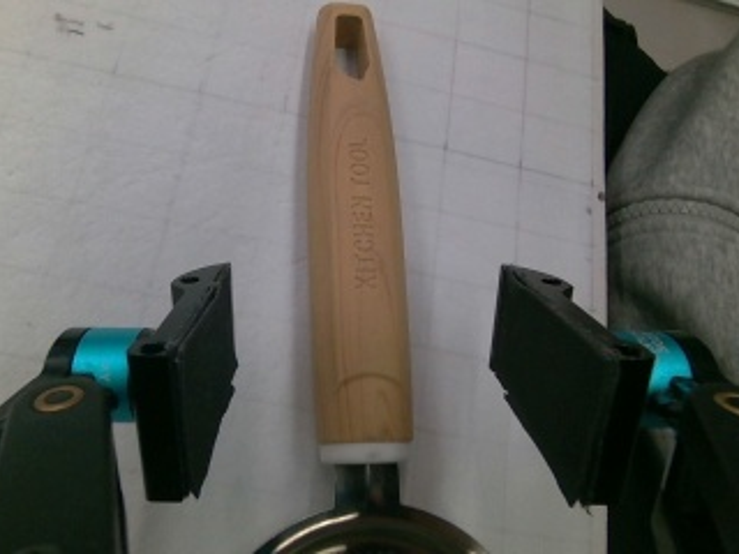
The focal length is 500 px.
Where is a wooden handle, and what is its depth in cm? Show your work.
Pixel: (359, 301)
Opposite edges: (311, 236), (401, 231)
Apparent size = √((401 − 311)² + (236 − 231)²) = 90 px
Physical size ≈ 2.1 cm
Depth = focal length × physical size / apparent size = 500 × 2.1 / 90 = 11.7 cm
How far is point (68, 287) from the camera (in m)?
0.119
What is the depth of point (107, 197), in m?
0.127
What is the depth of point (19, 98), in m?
0.130
